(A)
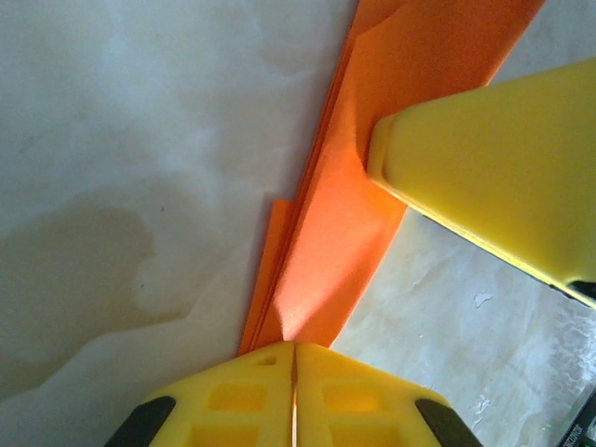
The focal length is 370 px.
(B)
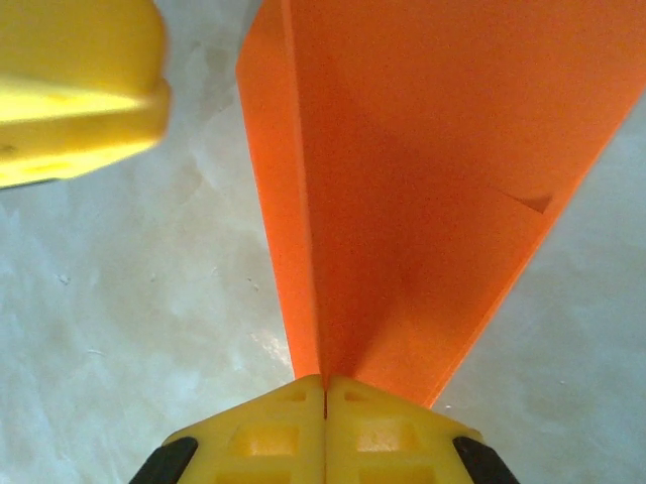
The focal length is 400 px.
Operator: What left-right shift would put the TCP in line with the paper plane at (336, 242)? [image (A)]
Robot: Right: 10 millimetres
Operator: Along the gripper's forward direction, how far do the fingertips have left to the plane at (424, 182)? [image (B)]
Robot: Around 22 millimetres
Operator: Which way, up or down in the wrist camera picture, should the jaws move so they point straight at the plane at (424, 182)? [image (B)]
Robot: Up
